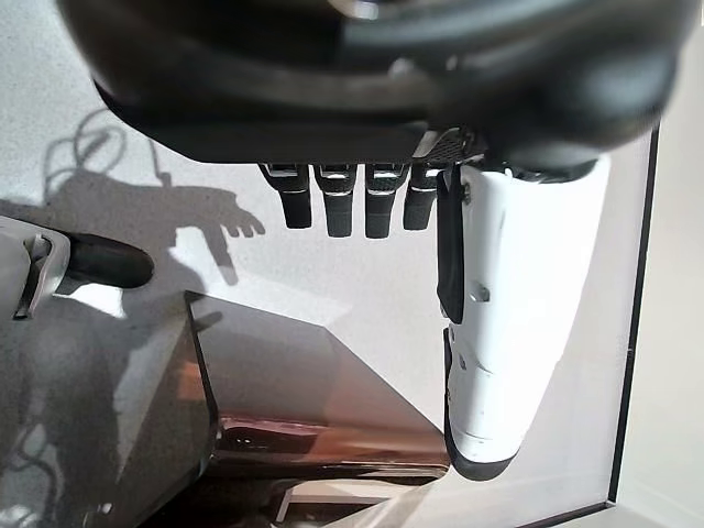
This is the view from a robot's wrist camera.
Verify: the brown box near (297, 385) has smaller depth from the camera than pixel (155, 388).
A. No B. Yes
B

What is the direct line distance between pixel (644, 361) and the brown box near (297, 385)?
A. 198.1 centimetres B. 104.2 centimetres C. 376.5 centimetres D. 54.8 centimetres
A

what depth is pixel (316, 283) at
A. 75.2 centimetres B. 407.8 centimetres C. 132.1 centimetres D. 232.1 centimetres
A

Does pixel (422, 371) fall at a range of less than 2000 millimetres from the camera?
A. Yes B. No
A

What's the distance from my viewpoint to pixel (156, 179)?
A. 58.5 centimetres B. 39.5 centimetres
A

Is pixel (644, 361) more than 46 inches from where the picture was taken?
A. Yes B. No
A

